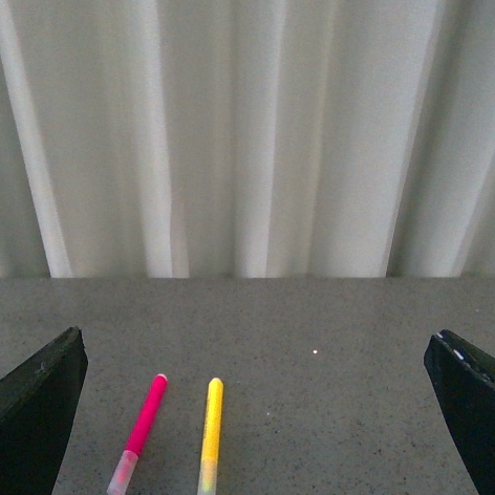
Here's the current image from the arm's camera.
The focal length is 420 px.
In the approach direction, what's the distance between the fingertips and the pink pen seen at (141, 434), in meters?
0.177 meters
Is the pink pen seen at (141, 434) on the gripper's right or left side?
Left
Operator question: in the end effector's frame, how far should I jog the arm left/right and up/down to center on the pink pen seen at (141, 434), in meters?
Left 0.078 meters, down 0.280 meters
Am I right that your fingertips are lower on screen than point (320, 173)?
Yes
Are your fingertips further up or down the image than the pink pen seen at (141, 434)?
Up
